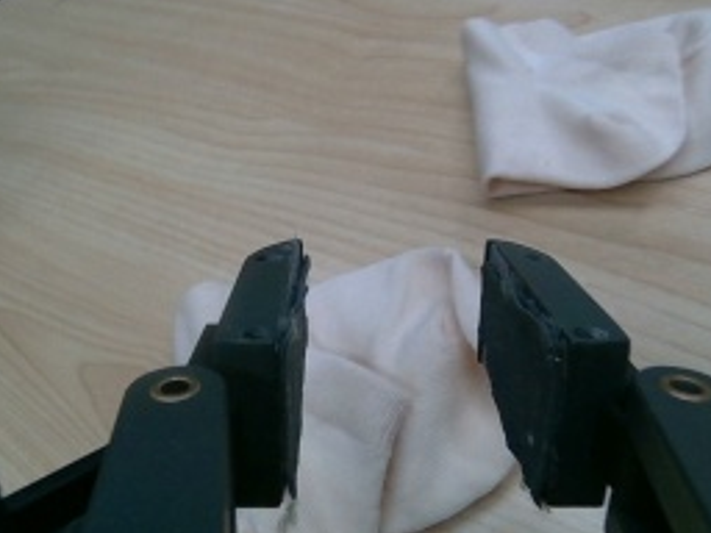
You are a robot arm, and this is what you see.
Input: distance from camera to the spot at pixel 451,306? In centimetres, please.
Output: approximately 18.2 cm
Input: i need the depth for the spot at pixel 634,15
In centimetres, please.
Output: approximately 24.3 cm
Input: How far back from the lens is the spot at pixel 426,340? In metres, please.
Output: approximately 0.177 m
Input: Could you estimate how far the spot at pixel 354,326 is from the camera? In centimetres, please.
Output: approximately 19.0 cm
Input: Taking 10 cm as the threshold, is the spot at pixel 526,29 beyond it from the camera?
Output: yes
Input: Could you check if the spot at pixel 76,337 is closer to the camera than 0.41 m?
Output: yes
